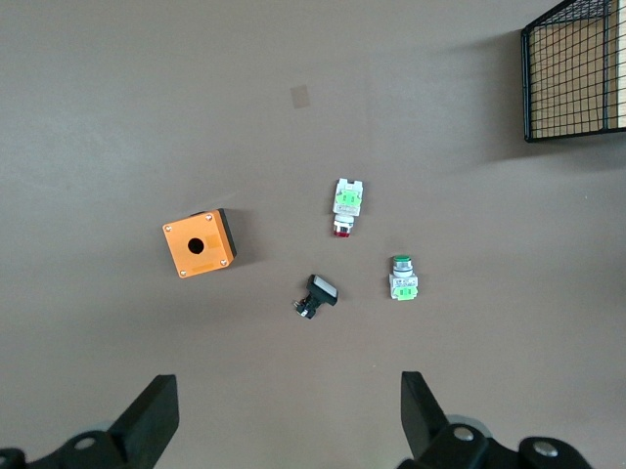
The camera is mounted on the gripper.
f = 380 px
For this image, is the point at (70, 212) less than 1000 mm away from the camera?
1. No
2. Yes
2
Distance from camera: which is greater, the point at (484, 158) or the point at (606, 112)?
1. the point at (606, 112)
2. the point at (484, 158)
2
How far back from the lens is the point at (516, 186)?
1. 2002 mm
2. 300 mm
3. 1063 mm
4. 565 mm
4
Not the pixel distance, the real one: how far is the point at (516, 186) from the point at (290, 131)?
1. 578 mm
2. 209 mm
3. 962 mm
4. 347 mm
4
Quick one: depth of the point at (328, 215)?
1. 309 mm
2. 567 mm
2
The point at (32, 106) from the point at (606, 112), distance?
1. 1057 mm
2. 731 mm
2
